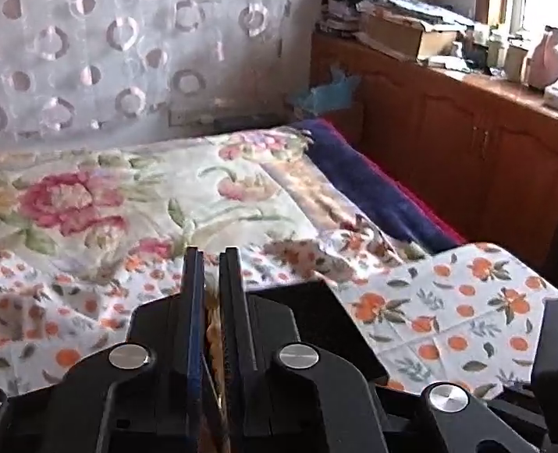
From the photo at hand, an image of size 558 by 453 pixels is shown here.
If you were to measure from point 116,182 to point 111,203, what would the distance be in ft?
0.36

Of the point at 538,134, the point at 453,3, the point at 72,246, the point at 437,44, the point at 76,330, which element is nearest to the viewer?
the point at 76,330

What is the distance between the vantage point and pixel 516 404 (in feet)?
0.94

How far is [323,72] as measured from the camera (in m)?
2.29

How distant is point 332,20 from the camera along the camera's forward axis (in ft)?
7.29

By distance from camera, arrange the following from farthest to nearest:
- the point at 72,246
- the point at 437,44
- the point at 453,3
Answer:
the point at 453,3
the point at 437,44
the point at 72,246

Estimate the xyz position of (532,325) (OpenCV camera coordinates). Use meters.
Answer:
(0.280, 0.118, 0.470)

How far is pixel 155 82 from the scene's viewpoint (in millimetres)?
2070

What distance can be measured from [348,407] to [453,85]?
175.5 cm

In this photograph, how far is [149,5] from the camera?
187.7cm

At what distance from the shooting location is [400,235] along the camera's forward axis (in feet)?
3.68

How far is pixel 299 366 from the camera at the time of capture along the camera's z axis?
0.08 metres

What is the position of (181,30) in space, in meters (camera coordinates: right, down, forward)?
(-0.430, -0.877, 2.001)

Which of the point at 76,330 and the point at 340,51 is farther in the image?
the point at 340,51

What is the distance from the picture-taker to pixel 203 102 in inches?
87.22

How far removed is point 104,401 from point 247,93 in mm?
2313

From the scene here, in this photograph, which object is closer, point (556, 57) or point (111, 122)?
point (556, 57)

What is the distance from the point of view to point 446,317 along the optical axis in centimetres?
48.1

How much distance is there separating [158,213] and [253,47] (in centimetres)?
134.2

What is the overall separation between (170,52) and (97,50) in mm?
336

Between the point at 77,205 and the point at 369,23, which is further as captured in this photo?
the point at 369,23

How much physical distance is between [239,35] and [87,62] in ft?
2.37

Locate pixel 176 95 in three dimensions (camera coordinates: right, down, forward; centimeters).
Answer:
(-47.5, -61.0, 215.1)
